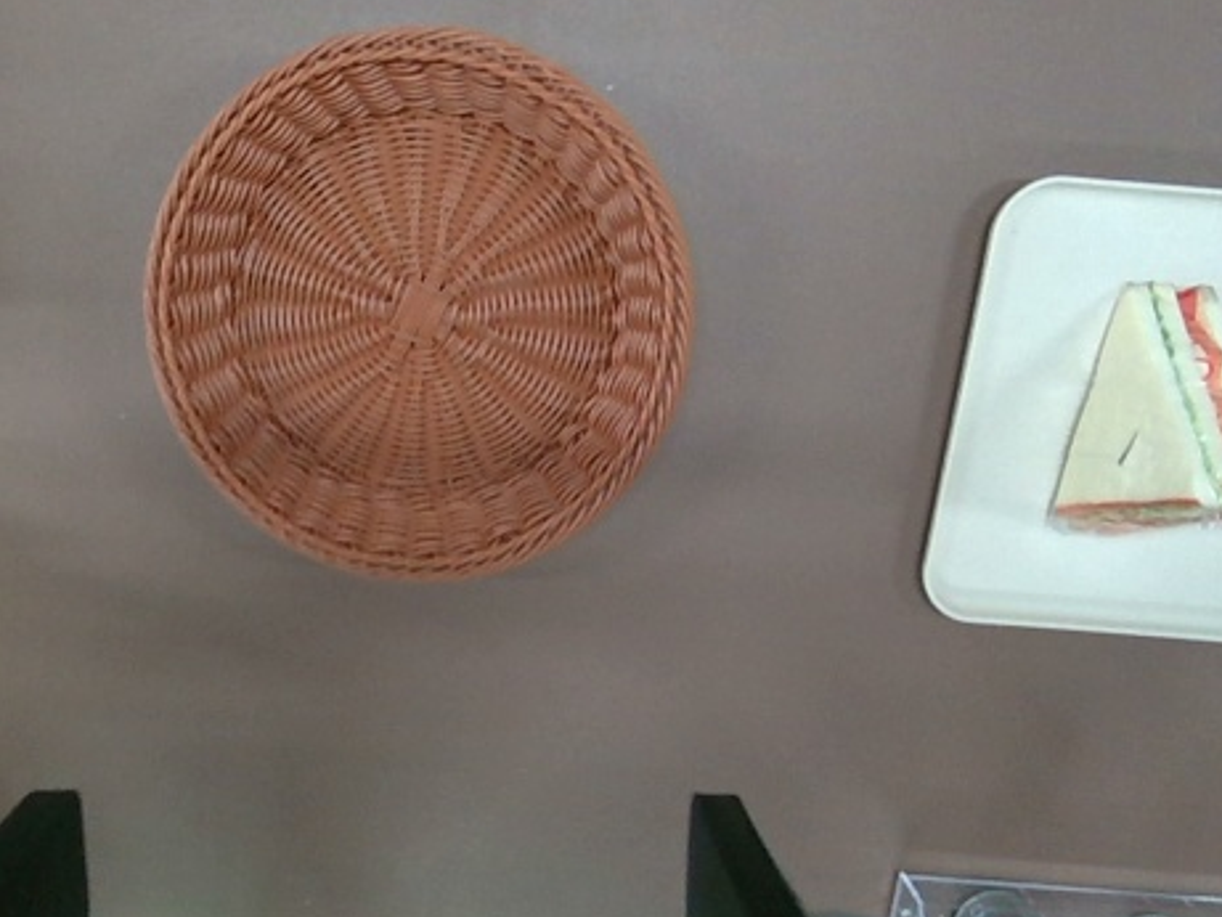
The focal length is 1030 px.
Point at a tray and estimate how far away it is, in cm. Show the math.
Position in the image: (1048, 496)
Opposite edges: (1114, 632), (1149, 182)
Size in the image = √((1149 − 1114)² + (632 − 182)²) = 451 px
Actual size ≈ 27.0 cm
Depth = focal length × actual size / size in the image = 1030 × 27.0 / 451 = 61.7 cm
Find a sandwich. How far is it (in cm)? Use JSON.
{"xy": [1159, 414], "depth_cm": 59.2}
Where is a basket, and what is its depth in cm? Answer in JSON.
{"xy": [420, 303], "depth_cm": 59.2}
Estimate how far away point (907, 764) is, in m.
0.670
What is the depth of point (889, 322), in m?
0.597
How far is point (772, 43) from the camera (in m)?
0.559
